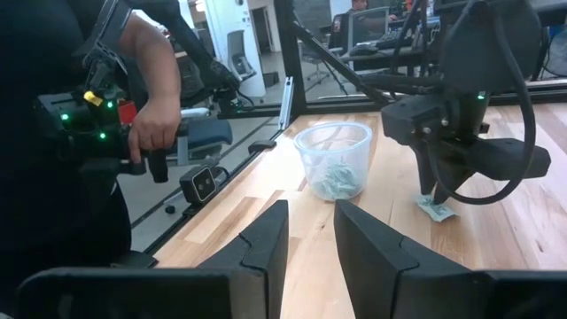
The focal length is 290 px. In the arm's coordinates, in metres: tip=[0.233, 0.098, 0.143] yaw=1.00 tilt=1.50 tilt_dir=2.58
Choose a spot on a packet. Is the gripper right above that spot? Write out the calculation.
Packet: at (434, 210)
Where the gripper would land: below the image
Offset right in the image ≈ 0.147 m
Offset up in the image ≈ 0.193 m
Image right, in the arm's axes = (cos(yaw), sin(yaw)) = (cos(1.00), sin(1.00)) = (0.540, 0.841)
Image up, in the arm's axes = (-sin(yaw), cos(yaw)) = (-0.841, 0.540)
Move = offset right × image right + offset up × image up = 0.147 × (0.540, 0.841) + 0.193 × (-0.841, 0.540) = (-0.083, 0.228) m
New position = tip + move = (0.233, 0.098) + (-0.083, 0.228) = (0.150, 0.326) m
Distance to move = √((-0.083)² + 0.228²) = 0.243 m
Lined up (within 0.02 m)? 0.243 ≥ 0.02, so no
